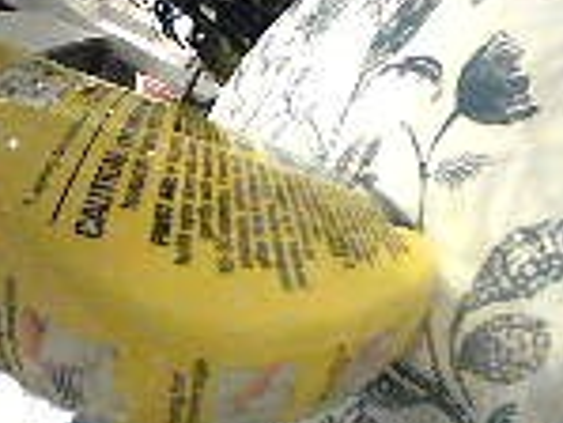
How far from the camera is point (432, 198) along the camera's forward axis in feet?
0.277

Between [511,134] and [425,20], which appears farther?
[425,20]

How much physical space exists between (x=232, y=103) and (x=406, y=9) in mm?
300

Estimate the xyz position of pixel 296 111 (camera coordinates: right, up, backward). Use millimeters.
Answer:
(8, 70, -198)

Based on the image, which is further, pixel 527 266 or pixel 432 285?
pixel 432 285

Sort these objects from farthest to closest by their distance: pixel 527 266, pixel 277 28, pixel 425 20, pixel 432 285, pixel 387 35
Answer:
pixel 277 28 > pixel 387 35 > pixel 425 20 > pixel 432 285 > pixel 527 266

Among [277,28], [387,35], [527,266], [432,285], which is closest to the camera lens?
[527,266]

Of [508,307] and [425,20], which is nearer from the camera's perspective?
[508,307]

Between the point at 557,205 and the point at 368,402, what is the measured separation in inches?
3.60

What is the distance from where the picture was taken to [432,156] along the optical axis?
0.088 m

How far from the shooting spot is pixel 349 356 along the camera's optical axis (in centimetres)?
4.8

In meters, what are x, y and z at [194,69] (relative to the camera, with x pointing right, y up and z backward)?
(-1.193, 1.714, -3.484)

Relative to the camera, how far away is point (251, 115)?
290mm

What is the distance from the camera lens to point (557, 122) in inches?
1.97

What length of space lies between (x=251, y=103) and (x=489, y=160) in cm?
27.4

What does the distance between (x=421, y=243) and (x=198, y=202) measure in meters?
0.065

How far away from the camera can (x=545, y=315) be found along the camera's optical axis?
1.81 inches

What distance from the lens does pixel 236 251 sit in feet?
0.145

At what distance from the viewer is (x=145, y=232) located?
0.038 meters

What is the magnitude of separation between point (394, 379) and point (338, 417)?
3.7cm

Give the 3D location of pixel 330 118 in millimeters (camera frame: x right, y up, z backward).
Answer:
(25, 52, -154)

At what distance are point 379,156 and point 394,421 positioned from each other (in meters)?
0.101

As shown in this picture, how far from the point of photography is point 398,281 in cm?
6.1
